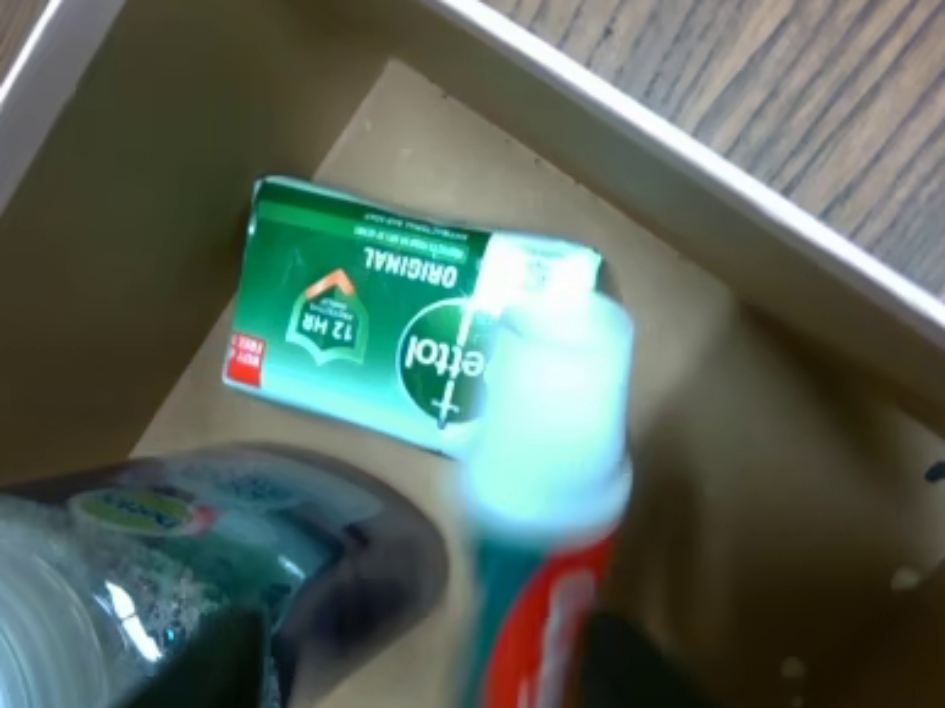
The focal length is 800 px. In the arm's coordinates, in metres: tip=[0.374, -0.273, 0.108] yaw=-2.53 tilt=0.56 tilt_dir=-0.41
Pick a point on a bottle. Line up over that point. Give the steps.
Bottle: at (45, 584)
Where the gripper would land: (564, 496)
Offset right in the image: about -0.058 m
Offset up in the image: about 0.001 m
Image right, in the arm's axes = (cos(yaw), sin(yaw)) = (cos(-2.53), sin(-2.53)) = (-0.819, -0.574)
Image up, in the arm's axes = (-sin(yaw), cos(yaw)) = (0.574, -0.819)
Move = offset right * image right + offset up * image up = -0.058 * (-0.819, -0.574) + 0.001 * (0.574, -0.819) = (0.048, 0.032) m
New position = tip + move = (0.374, -0.273) + (0.048, 0.032) = (0.422, -0.241) m
Distance to move = sqrt(0.048^2 + 0.032^2) = 0.058 m
Lined up already (within 0.02 m)? 0.058 >= 0.02, so no
